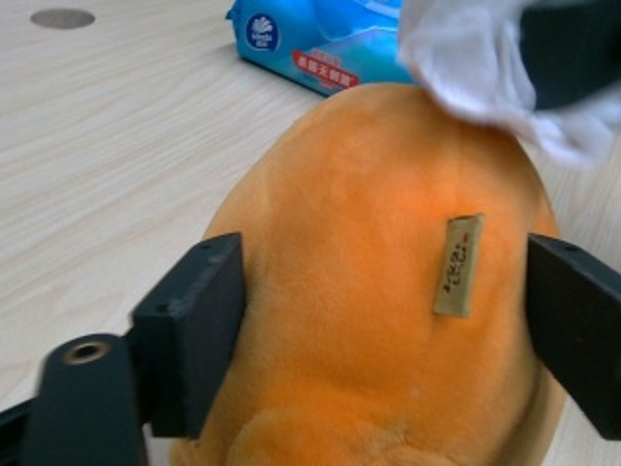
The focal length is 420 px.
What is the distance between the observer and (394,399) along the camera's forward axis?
0.076 m

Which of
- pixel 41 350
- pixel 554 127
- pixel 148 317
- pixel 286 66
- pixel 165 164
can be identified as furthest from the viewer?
pixel 286 66

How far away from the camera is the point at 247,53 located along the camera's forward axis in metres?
0.356

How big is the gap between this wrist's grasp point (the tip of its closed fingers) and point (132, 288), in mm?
132

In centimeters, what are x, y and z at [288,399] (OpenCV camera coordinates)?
(-0.4, 3.1, 8.0)

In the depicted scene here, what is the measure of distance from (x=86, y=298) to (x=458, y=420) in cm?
17.2

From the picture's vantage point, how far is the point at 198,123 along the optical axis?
0.296 metres

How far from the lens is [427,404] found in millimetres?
76

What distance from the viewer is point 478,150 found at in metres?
0.088

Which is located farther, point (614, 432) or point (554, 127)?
point (554, 127)

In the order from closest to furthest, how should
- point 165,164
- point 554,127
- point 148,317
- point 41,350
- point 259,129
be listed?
point 148,317
point 554,127
point 41,350
point 165,164
point 259,129

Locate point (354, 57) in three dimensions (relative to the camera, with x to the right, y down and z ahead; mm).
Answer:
(32, -126, 301)

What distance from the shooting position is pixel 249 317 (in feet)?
0.293

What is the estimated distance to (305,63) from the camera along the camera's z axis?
0.327m

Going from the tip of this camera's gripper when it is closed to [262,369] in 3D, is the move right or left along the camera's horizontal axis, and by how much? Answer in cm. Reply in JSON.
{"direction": "left", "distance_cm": 2.8}

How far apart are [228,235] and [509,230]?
6.1 cm

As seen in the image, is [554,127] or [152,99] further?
[152,99]

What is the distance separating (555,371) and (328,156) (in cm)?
6.4

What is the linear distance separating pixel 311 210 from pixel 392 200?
17 millimetres

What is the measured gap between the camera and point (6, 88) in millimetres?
303

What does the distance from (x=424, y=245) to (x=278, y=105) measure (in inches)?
10.49

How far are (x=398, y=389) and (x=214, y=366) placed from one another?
34mm

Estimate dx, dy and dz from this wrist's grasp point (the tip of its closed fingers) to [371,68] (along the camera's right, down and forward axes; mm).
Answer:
(25, -124, 184)

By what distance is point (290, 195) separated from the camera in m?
0.094

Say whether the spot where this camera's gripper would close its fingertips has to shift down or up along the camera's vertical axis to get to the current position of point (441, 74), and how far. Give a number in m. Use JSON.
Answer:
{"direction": "up", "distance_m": 0.041}

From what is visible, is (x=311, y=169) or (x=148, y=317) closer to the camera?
(x=148, y=317)

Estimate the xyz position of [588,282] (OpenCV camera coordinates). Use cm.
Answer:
(4.9, 0.9, 7.0)
